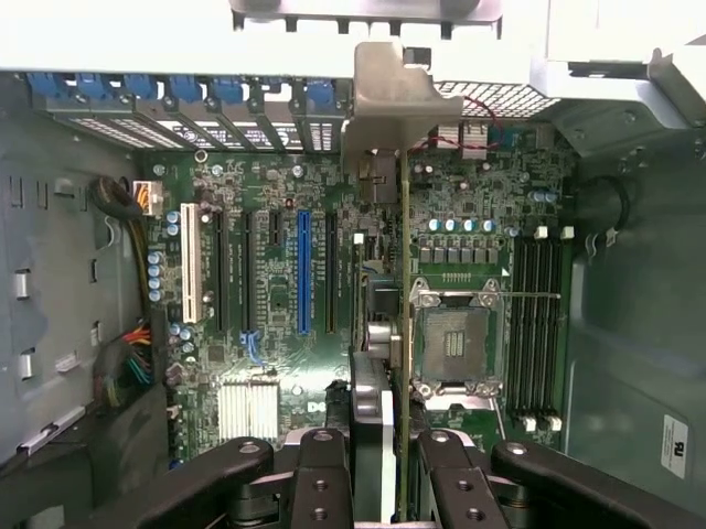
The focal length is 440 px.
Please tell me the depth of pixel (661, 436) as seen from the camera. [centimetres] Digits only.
24.3

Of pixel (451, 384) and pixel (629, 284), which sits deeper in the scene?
pixel (451, 384)

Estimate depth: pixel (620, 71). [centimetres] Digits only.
19.2

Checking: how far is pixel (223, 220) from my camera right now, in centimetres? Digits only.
31.2

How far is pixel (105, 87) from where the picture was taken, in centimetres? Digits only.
19.4

